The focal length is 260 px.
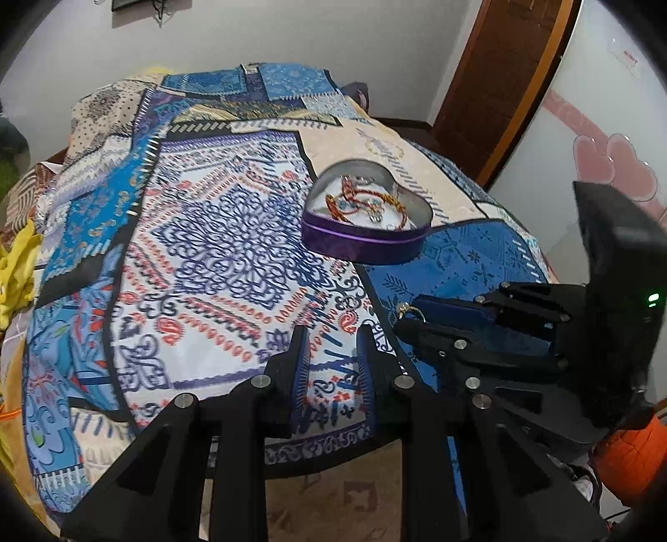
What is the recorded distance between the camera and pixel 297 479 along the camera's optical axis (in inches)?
3.20

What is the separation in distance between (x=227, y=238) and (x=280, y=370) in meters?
0.128

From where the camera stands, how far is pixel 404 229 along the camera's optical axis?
0.187 meters

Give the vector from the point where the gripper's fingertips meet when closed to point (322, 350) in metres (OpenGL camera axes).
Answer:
(-0.006, -0.009, -0.004)

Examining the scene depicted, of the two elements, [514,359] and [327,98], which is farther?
[327,98]

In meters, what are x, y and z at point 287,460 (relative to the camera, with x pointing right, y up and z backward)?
(-0.020, -0.082, -0.087)

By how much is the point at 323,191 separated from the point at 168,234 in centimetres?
12.1

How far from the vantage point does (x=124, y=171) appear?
18.5 cm

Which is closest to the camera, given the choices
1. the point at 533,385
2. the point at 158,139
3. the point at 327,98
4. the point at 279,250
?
the point at 533,385

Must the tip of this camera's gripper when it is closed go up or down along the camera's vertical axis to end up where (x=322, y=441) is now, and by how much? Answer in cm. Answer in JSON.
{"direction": "down", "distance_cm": 4.3}

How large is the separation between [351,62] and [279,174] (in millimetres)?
1556

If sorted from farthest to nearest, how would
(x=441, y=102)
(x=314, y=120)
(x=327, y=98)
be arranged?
(x=441, y=102)
(x=327, y=98)
(x=314, y=120)

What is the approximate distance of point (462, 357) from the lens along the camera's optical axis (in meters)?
0.114

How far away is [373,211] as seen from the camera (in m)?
0.199

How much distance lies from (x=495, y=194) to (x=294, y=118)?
1.145 meters

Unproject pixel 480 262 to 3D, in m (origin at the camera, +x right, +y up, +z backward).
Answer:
(0.131, 0.006, -0.204)

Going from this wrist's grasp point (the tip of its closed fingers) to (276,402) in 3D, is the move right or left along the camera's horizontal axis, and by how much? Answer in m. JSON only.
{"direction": "left", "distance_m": 0.018}

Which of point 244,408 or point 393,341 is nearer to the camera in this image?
point 244,408

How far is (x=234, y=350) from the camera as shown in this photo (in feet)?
0.357

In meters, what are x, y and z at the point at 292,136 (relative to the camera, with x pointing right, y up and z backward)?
(-0.052, 0.164, -0.284)

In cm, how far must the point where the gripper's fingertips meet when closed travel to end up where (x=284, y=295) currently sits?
4.0

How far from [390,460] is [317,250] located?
0.149 metres

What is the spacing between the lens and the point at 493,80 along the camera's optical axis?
1162 millimetres

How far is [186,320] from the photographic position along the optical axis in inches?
4.37

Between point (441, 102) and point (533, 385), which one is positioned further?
point (441, 102)

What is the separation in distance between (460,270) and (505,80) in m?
1.879

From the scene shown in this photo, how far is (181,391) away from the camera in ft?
0.303
